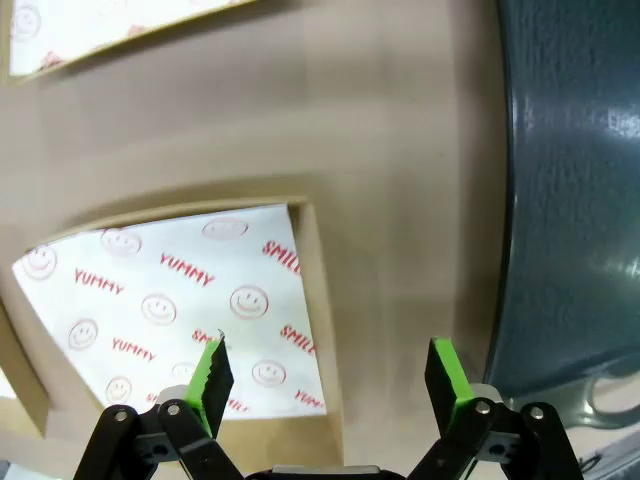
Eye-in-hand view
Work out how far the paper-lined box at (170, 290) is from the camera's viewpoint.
About 15.5 cm

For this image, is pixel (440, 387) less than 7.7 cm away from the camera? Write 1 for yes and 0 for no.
0

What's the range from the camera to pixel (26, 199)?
About 14.4 cm

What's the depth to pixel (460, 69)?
About 12.6 cm

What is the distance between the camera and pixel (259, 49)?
About 12.4 cm

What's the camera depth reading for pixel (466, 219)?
About 15.0 cm

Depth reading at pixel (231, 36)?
About 12.1 cm

